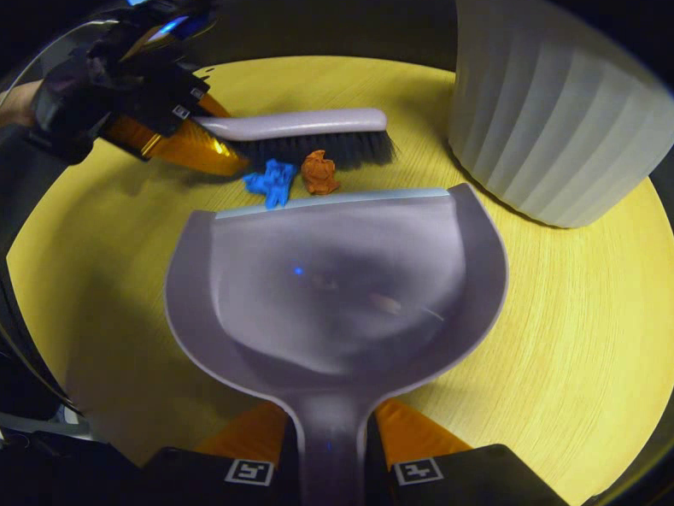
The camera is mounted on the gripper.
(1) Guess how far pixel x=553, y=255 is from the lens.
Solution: It's roughly 6.8 inches from the lens.
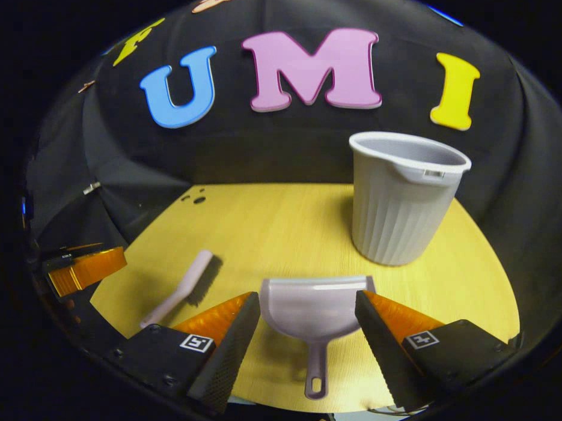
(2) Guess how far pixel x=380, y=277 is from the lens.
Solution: It's roughly 13.6 inches from the lens.
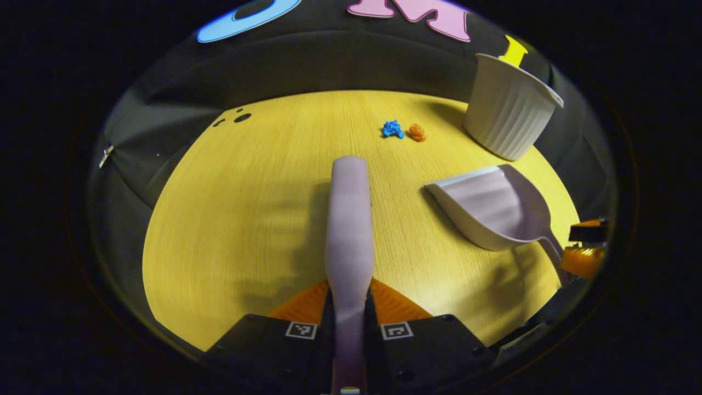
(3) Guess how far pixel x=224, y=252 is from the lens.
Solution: It's roughly 6.6 inches from the lens.
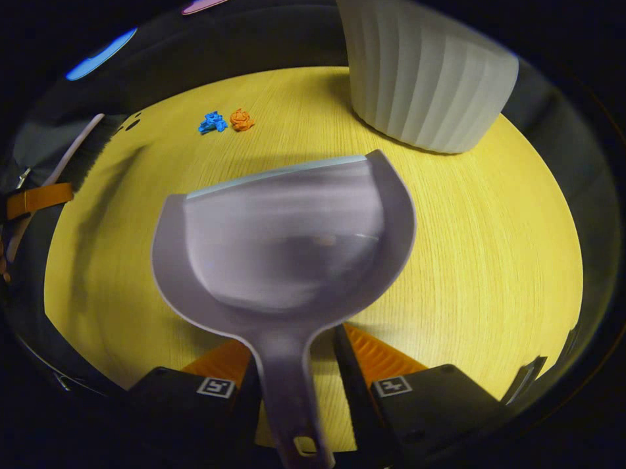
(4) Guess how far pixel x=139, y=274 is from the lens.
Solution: It's roughly 6.5 inches from the lens.
